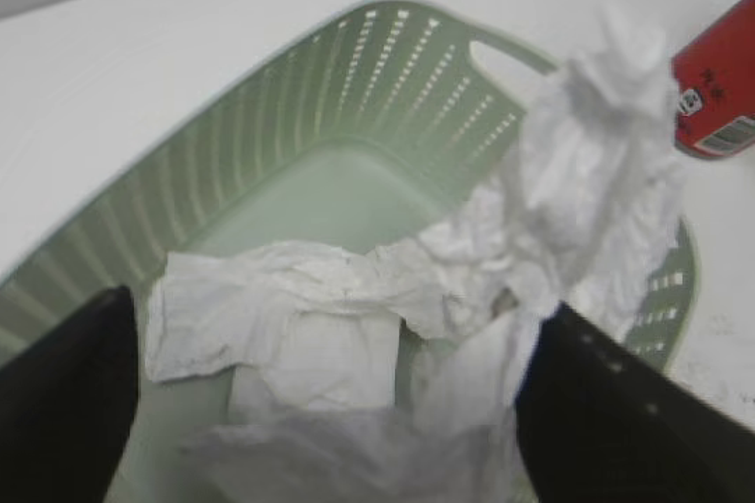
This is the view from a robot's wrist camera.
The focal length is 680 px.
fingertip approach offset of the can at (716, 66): 7.7 inches
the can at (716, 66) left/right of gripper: Right
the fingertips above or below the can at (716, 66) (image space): Below
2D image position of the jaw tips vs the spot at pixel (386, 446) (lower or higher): Higher
